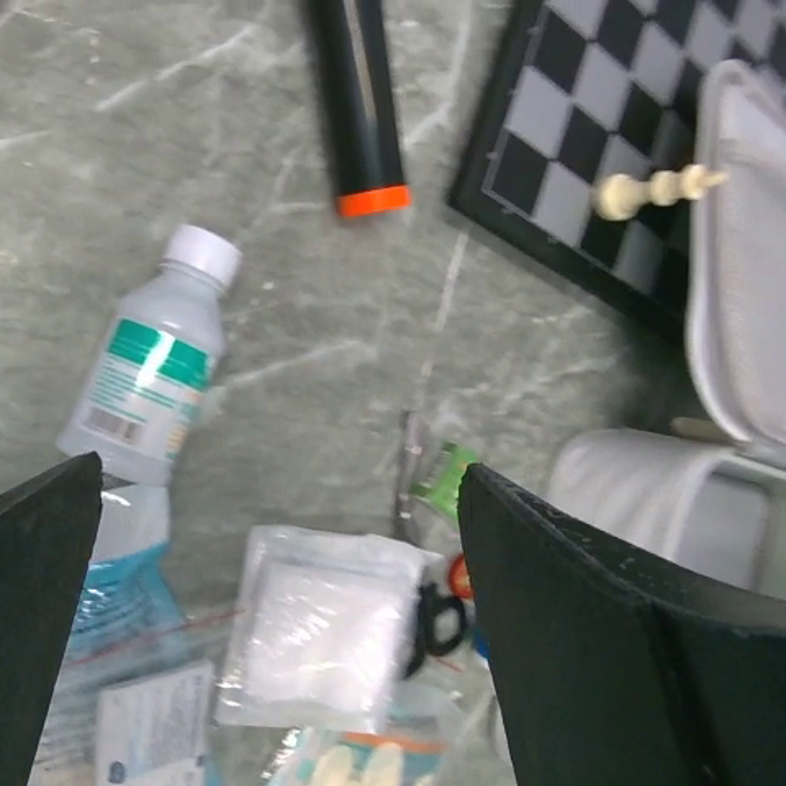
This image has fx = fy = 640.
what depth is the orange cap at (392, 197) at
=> Around 0.288 meters.
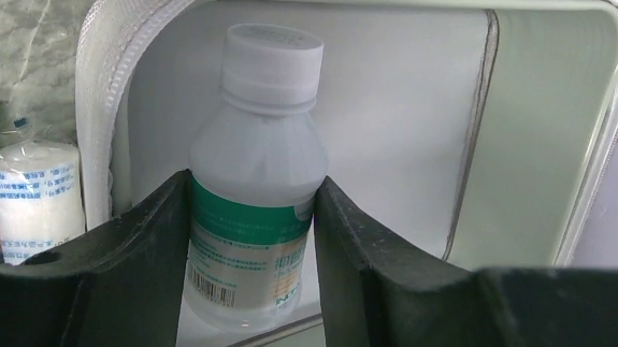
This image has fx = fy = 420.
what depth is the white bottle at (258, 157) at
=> Around 0.119 meters.
